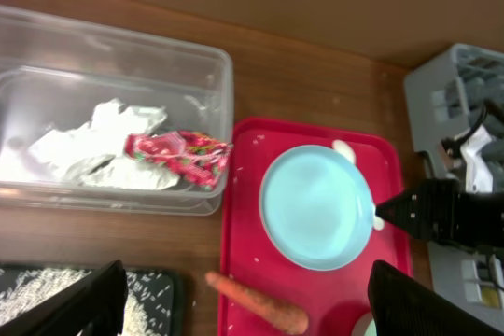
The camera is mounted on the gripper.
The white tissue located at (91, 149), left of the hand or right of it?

Left.

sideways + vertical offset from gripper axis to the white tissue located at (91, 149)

Left: 0.188 meters, down: 0.065 meters.

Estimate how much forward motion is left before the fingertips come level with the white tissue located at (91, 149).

0.260 meters.

